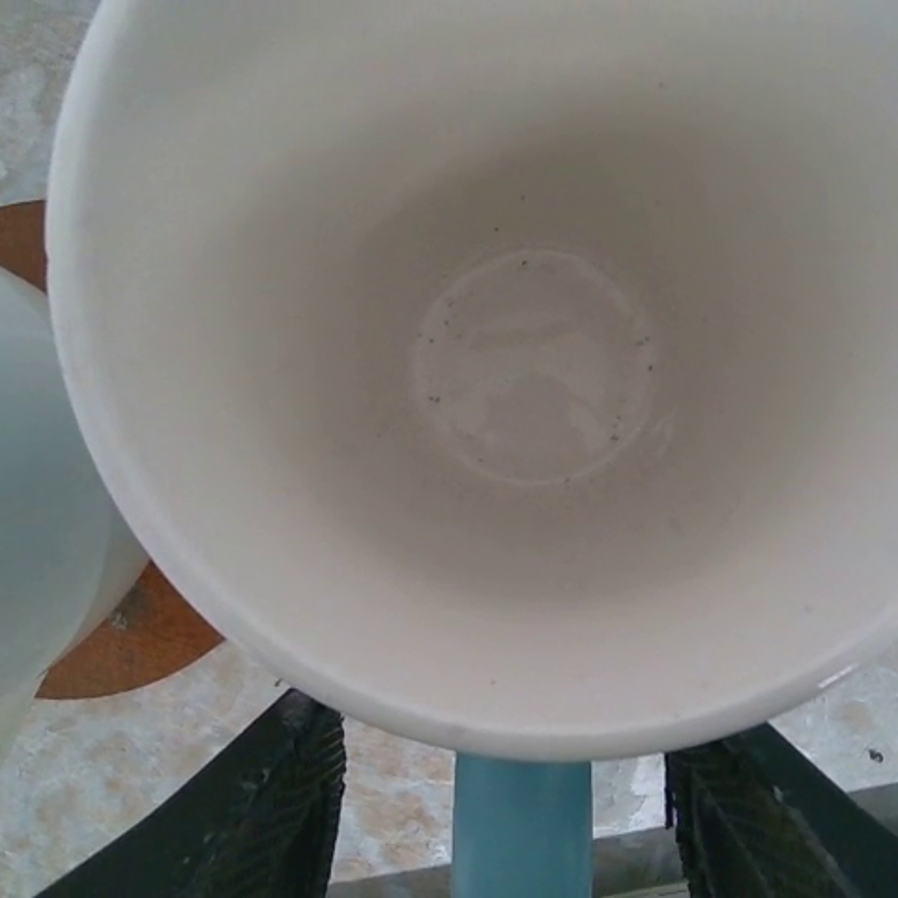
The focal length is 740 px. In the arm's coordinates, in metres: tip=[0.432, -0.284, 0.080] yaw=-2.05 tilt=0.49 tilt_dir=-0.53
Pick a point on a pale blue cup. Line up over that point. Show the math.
Pale blue cup: at (535, 356)
Where the gripper would land: (505, 705)
Gap right in the picture ≈ 0.008 m
Gap up in the picture ≈ 0.052 m
Picture right, in the arm's axes = (cos(yaw), sin(yaw)) = (cos(-2.05), sin(-2.05)) = (-0.461, -0.887)
Picture up, in the arm's axes = (-sin(yaw), cos(yaw)) = (0.887, -0.461)
Move = gap right · picture right + gap up · picture up = 0.008 · (-0.461, -0.887) + 0.052 · (0.887, -0.461) = (0.042, -0.031) m
Goal = tip + move = (0.432, -0.284) + (0.042, -0.031) = (0.474, -0.315) m
Length of the move = √(0.042² + (-0.031)²) = 0.052 m
Lined up to begin with (within 0.02 m)? 0.052 ≥ 0.02, so no
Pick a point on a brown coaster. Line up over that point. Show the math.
Brown coaster: at (115, 646)
Where the gripper would land: (505, 705)
Gap right in the picture ≈ -0.083 m
Gap up in the picture ≈ -0.007 m (measured in the arm's xy plane; from this camera angle, the point appears above the landing spot)
Picture right, in the arm's axes = (cos(yaw), sin(yaw)) = (cos(-2.05), sin(-2.05)) = (-0.461, -0.887)
Picture up, in the arm's axes = (-sin(yaw), cos(yaw)) = (0.887, -0.461)
Move = gap right · picture right + gap up · picture up = -0.083 · (-0.461, -0.887) + (-0.007) · (0.887, -0.461) = (0.032, 0.077) m
Goal = tip + move = (0.432, -0.284) + (0.032, 0.077) = (0.464, -0.207) m
Length of the move = √(0.032² + 0.077²) = 0.083 m
Lined up to begin with (within 0.02 m)? 0.083 ≥ 0.02, so no
